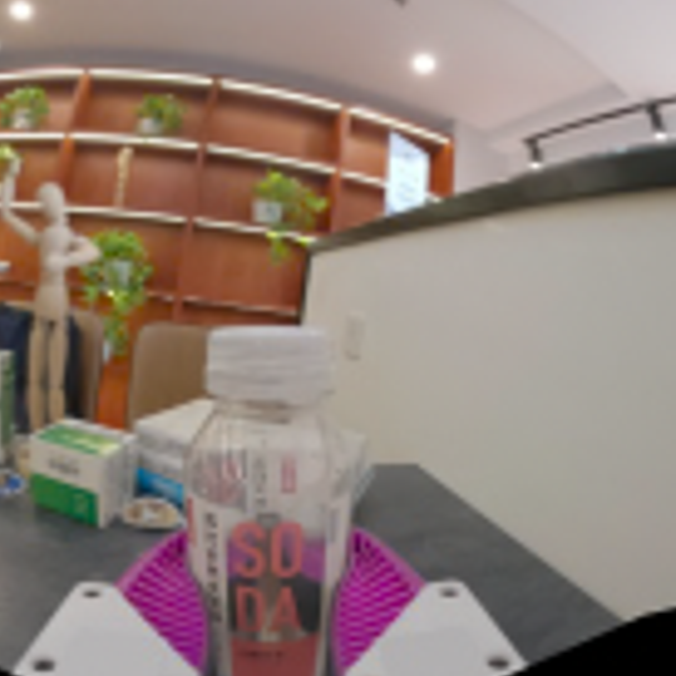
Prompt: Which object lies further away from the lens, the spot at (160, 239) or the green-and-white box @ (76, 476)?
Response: the spot at (160, 239)

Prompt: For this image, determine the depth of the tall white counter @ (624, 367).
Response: about 34 cm

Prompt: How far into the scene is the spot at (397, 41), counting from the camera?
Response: about 182 cm

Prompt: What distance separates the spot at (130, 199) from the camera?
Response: about 214 cm

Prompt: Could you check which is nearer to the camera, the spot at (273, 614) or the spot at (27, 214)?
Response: the spot at (273, 614)

